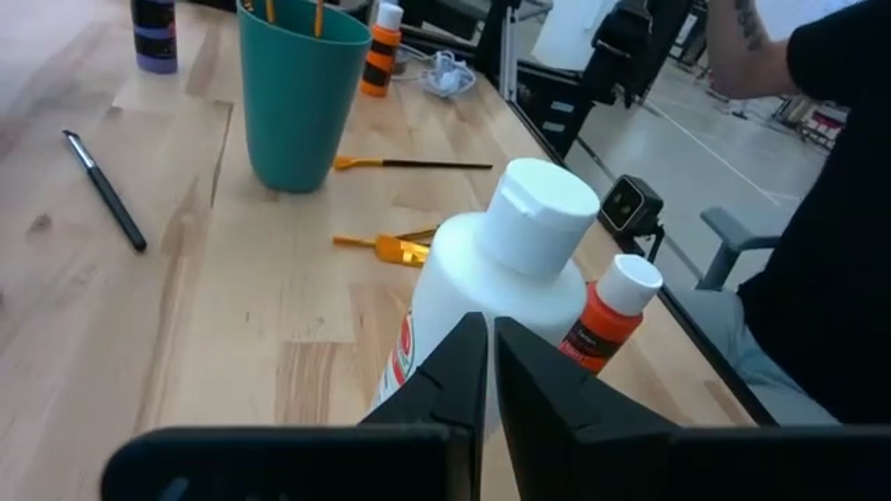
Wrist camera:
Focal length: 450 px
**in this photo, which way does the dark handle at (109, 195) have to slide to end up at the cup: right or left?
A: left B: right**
B

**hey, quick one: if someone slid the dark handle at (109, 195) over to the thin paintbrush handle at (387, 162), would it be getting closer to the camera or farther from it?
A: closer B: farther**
B

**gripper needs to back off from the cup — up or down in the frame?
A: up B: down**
B

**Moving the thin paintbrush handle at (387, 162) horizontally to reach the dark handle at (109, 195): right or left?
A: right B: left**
B

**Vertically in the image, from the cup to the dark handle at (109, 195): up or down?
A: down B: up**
A

